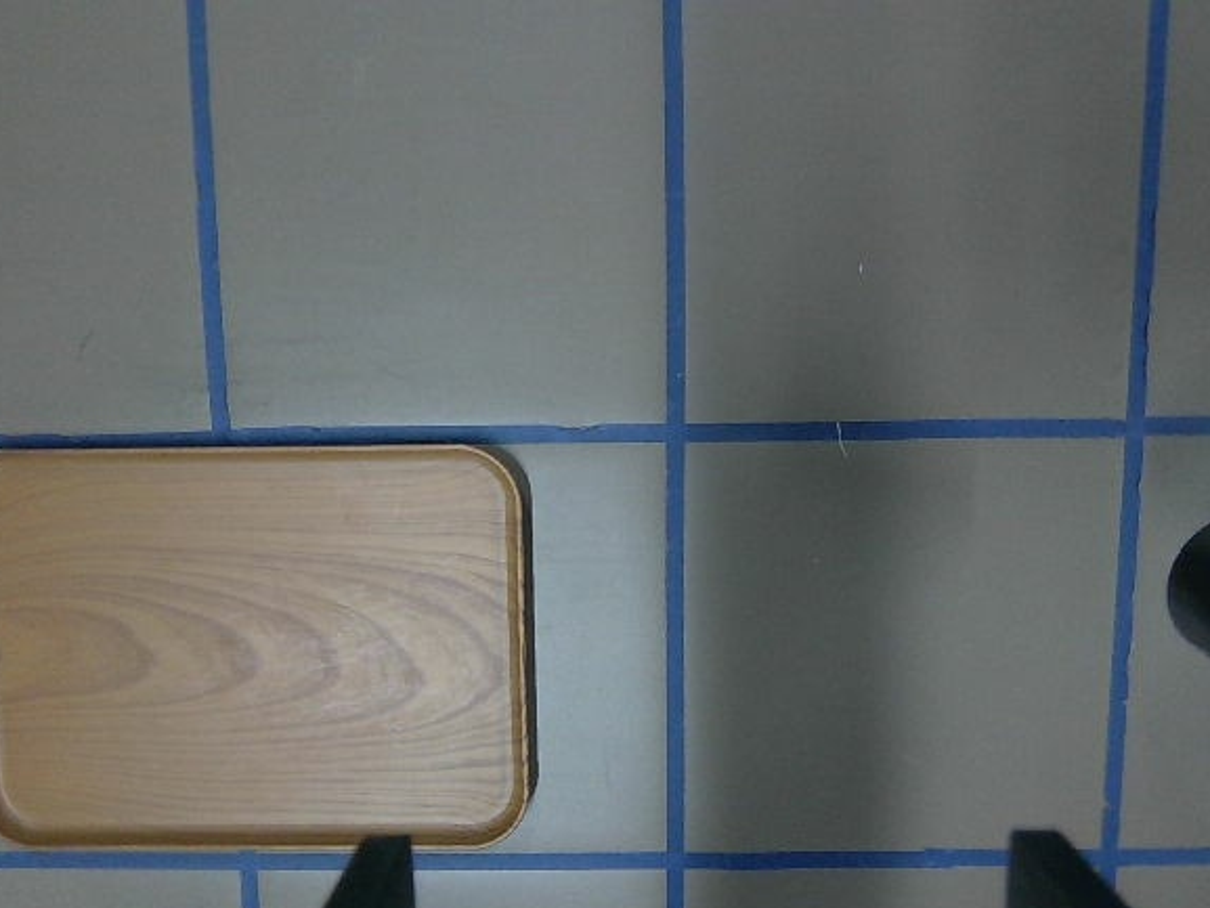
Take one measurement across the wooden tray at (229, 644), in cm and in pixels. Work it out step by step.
Actual size ≈ 22.5 cm
Opposite edges: (240, 449), (244, 845)
Size in the image = √((244 − 240)² + (845 − 449)²) = 396 px
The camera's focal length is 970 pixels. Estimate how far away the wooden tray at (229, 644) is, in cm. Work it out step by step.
Depth = focal length × actual size ÷ size in the image = 970 × 22.5 ÷ 396 = 55.1 cm
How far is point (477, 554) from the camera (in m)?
0.526
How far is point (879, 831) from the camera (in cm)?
54.5
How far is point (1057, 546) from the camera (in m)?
0.523
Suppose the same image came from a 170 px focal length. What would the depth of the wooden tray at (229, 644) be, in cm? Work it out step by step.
Depth = focal length × actual size ÷ size in the image = 170 × 22.5 ÷ 396 = 9.7 cm
